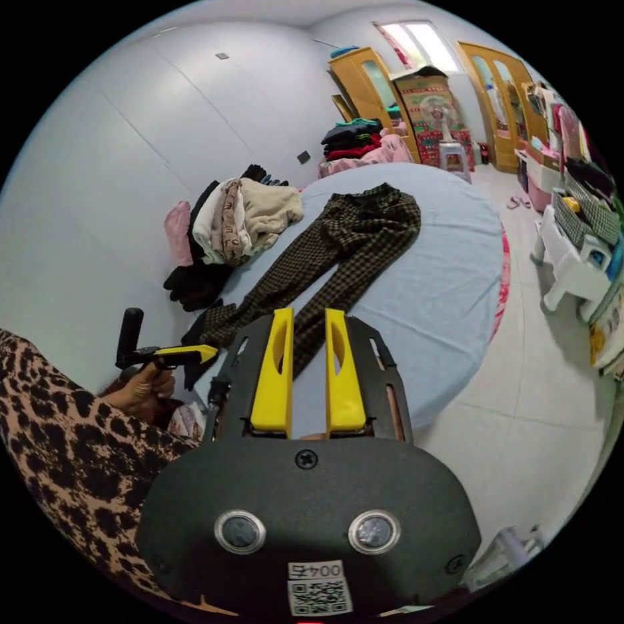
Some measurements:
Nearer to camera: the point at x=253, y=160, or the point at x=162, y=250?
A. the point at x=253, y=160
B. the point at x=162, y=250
B
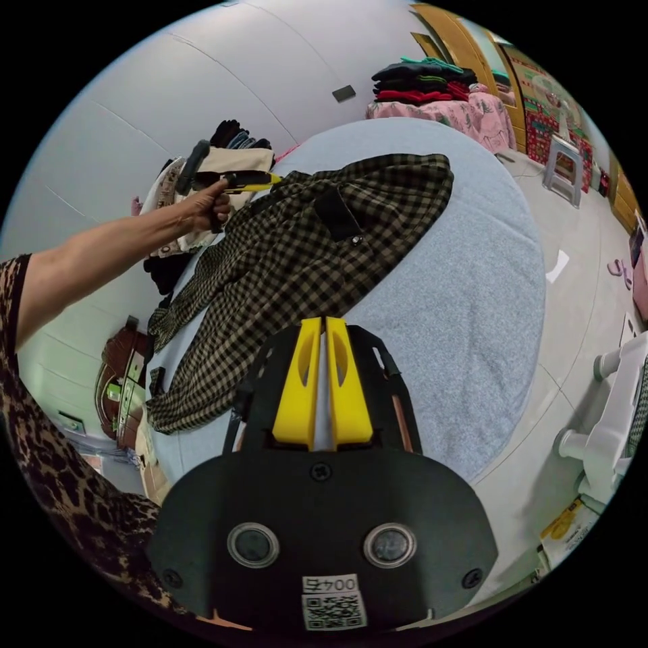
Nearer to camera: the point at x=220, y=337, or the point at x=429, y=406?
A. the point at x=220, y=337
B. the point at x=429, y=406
B
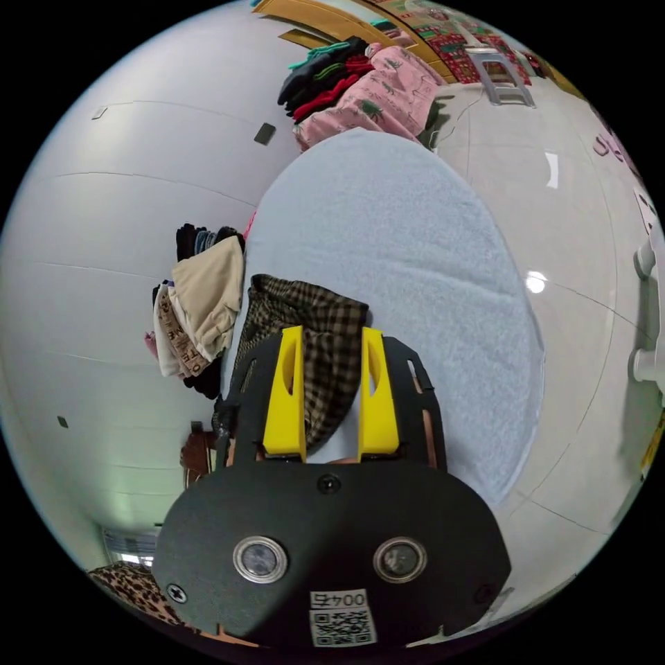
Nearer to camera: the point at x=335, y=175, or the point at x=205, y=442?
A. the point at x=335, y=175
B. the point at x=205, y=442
A
